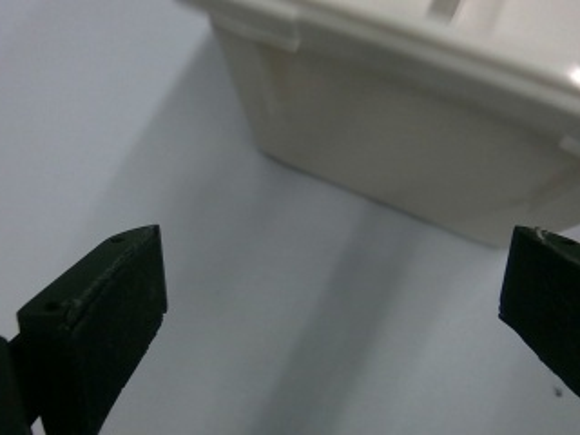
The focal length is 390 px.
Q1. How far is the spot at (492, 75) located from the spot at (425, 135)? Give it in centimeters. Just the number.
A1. 4.8

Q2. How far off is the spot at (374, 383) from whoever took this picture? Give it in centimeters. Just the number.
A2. 19.7

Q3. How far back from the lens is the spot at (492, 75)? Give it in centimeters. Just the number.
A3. 9.3

